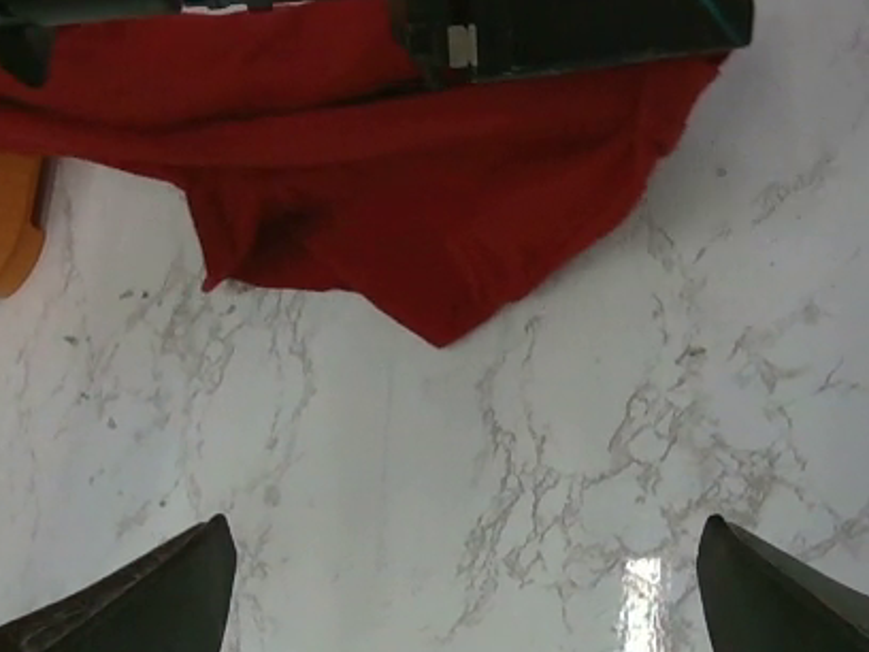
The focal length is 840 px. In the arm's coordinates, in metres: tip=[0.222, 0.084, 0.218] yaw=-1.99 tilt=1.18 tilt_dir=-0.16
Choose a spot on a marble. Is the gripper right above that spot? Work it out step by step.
Marble: pixel (863, 337)
Where the gripper would land: (761, 585)
Gap right in the image ≈ 0.047 m
Gap up in the image ≈ 0.090 m
Image right, in the arm's axes = (cos(yaw), sin(yaw)) = (cos(-1.99), sin(-1.99)) = (-0.407, -0.913)
Image up, in the arm's axes = (-sin(yaw), cos(yaw)) = (0.913, -0.407)
Move = gap right * image right + gap up * image up = 0.047 * (-0.407, -0.913) + 0.090 * (0.913, -0.407) = (0.063, -0.080) m
Target = tip + move = (0.222, 0.084) + (0.063, -0.080) = (0.285, 0.004) m
Distance to move = sqrt(0.063^2 + (-0.080)^2) = 0.102 m
Lined up (within 0.02 m)? 0.102 >= 0.02, so no
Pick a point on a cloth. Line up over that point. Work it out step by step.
Cloth: pixel (441, 201)
Where the gripper would land: (761, 585)
Gap right in the image ≈ -0.126 m
Gap up in the image ≈ 0.186 m
Image right, in the arm's axes = (cos(yaw), sin(yaw)) = (cos(-1.99), sin(-1.99)) = (-0.407, -0.913)
Image up, in the arm's axes = (-sin(yaw), cos(yaw)) = (0.913, -0.407)
Move = gap right * image right + gap up * image up = -0.126 * (-0.407, -0.913) + 0.186 * (0.913, -0.407) = (0.221, 0.039) m
Target = tip + move = (0.222, 0.084) + (0.221, 0.039) = (0.443, 0.123) m
Distance to move = sqrt(0.221^2 + 0.039^2) = 0.224 m
Lined up before the move (within 0.02 m)? 0.224 >= 0.02, so no
